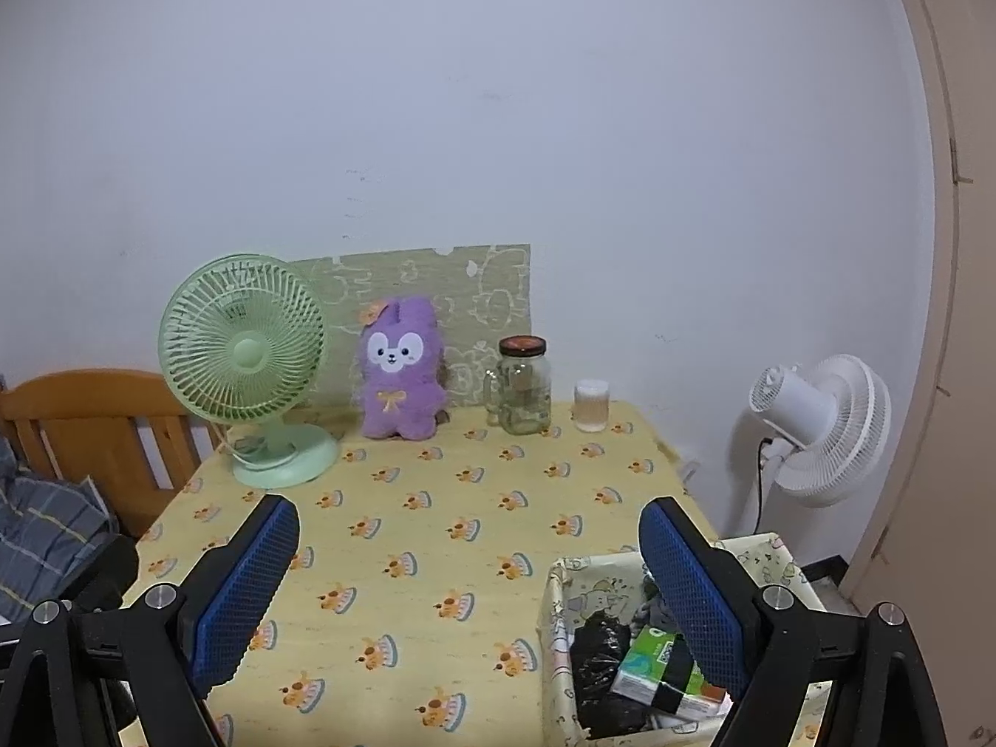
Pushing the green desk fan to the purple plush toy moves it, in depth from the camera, farther
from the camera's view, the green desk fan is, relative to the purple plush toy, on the left.
